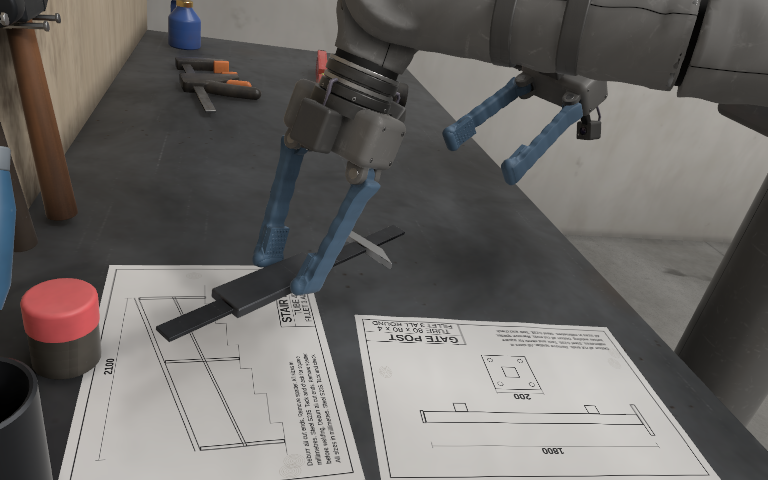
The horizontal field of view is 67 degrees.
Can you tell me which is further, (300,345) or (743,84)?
(300,345)

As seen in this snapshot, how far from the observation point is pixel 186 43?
4.728 feet

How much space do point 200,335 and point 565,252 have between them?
0.519m

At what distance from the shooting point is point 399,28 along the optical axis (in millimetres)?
442

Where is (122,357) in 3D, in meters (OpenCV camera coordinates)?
(-0.226, 0.102, 0.502)

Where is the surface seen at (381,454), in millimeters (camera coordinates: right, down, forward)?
(-2, 170, 459)

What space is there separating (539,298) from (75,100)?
729mm

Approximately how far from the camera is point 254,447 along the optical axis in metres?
0.444

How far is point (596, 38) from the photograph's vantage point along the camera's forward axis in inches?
15.48

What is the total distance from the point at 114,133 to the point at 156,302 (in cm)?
46.4

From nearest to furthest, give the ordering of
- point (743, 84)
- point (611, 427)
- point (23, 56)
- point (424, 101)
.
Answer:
point (743, 84) → point (611, 427) → point (23, 56) → point (424, 101)

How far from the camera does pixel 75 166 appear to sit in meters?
0.800

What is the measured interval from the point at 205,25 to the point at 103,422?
1.907 m

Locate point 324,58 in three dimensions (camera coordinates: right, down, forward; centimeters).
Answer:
(-14.3, -43.7, 139.8)

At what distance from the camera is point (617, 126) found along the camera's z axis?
2640 millimetres

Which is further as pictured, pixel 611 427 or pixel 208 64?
pixel 208 64

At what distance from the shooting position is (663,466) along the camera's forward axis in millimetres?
499

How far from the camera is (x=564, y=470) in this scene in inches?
18.76

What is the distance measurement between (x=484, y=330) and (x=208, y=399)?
29.6 centimetres

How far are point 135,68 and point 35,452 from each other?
3.550 feet

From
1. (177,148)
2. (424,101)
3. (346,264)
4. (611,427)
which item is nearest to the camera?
(611,427)

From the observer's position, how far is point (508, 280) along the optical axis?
28.75 inches
